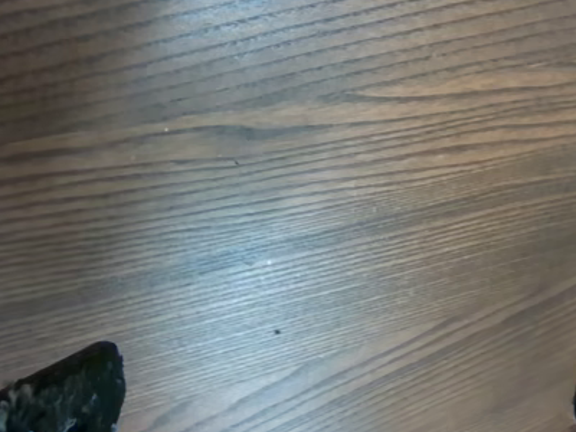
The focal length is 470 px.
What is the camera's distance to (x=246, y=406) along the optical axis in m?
0.298

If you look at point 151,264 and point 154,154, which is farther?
point 151,264

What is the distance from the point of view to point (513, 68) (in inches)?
9.51

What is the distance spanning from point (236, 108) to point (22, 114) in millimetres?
85

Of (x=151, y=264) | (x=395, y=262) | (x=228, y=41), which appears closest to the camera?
(x=228, y=41)

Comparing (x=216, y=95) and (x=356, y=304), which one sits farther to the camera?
(x=356, y=304)

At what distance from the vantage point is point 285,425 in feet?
1.028

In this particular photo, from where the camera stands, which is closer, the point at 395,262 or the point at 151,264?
the point at 151,264

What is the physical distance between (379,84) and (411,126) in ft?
0.098

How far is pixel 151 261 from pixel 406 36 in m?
0.167

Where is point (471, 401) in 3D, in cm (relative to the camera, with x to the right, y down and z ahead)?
(14.5, 14.7, 35.5)

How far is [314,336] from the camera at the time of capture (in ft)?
0.944

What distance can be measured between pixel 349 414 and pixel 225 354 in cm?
10.8

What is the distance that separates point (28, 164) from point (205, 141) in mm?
72

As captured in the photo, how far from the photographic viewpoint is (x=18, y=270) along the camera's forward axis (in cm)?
22.9

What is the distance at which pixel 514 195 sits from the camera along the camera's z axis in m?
0.279

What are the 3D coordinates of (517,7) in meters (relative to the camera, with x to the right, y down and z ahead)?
(0.120, -0.109, 0.228)

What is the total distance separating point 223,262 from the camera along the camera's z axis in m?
0.251

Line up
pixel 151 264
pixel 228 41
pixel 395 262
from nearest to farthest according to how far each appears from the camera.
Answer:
pixel 228 41 → pixel 151 264 → pixel 395 262

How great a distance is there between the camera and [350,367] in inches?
12.05

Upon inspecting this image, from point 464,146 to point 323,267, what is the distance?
0.348 feet

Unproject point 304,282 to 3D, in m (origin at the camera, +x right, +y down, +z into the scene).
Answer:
(0.010, 0.038, 0.269)

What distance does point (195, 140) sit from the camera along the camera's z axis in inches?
8.72
